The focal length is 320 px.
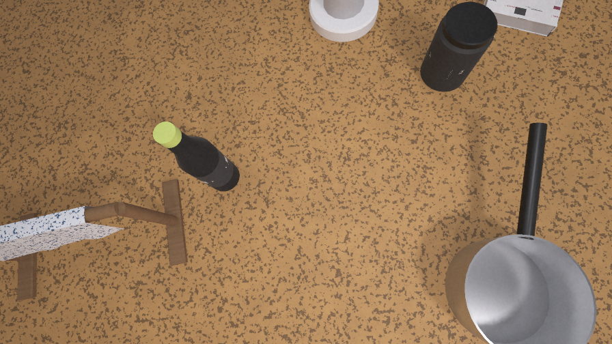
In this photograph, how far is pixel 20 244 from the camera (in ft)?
1.555

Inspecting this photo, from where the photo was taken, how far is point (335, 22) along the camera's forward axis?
662 mm

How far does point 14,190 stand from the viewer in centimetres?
66.9

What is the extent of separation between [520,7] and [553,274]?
50.4 cm

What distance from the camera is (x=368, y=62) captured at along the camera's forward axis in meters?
0.670

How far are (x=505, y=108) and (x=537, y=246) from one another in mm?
267

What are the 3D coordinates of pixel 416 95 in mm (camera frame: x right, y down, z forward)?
(218, -152, 642)

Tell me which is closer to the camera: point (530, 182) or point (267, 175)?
point (530, 182)

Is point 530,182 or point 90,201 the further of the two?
point 90,201

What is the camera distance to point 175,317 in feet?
1.887

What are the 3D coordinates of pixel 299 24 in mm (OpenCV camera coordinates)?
(-14, -323, 710)

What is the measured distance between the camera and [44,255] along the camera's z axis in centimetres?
62.7

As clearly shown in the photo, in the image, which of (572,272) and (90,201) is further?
(90,201)

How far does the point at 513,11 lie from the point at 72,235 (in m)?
0.876

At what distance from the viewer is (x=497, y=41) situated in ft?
2.150

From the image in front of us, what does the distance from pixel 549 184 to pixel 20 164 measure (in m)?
1.039

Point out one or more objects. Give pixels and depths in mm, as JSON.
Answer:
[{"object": "pot", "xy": [522, 278], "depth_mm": 537}, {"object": "bottle", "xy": [198, 157], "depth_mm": 473}, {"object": "jar", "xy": [457, 46], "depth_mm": 510}]

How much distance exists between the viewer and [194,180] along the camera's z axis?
0.639m
